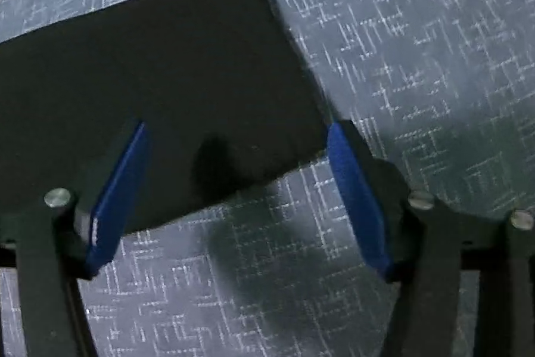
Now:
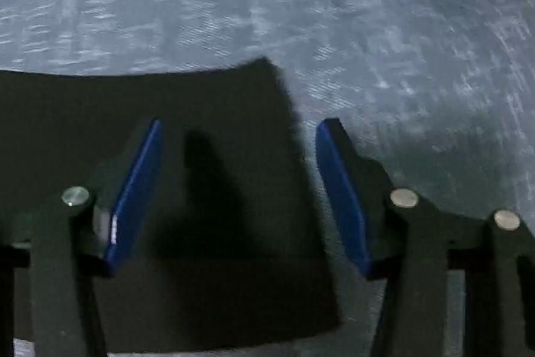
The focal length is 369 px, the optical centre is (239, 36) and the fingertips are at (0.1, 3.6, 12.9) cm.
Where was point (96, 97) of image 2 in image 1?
[123, 49]
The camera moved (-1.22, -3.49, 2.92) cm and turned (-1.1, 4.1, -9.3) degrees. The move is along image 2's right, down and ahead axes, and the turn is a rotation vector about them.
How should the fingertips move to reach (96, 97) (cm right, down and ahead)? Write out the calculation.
Match in image 1: (123, 49)
Lens distortion: small
Corrected for the turn = (123, 49) rotated by (1.1, -4.1, 9.3) degrees = (93, 21)
Parallax in y = 21 − 97 = -76 px
Pixels from centre = 21 − 36 = -15 px
Depth = (focal length × move down − pixels from centre × move ahead) ÷ parallax = (369 × (-3.49) − (-15) × 2.92) ÷ (-76) = (-1287.81 − (-43.8)) ÷ (-76) = -1244.01 ÷ (-76) = 16.4 cm
Right of the camera ≈ -6.8 cm
Down from the camera ≈ 2.9 cm
From the fingertips = (right, down, depth) − fingertips = (-6.8, 2.9, 16.4) − (0.1, 3.6, 12.9) = (-6.9, -0.7, 3.5) cm
Between the fingers? no
